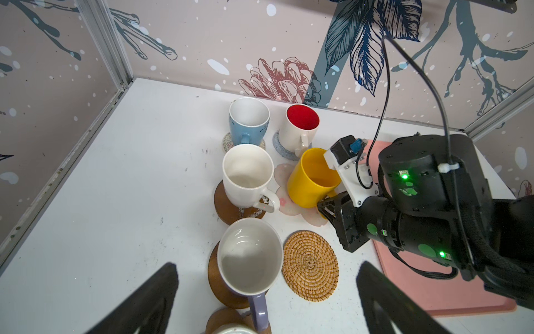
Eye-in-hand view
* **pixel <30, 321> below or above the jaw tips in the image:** below
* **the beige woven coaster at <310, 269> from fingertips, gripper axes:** right by 3.2 inches, down by 8.6 inches, forward by 6.1 inches
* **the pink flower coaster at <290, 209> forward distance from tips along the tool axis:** 9.8 inches
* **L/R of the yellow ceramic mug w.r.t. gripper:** right
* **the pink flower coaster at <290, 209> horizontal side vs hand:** right
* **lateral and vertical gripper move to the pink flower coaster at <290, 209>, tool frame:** right by 2.1 inches, down by 6.7 inches
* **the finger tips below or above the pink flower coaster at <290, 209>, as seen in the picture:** below
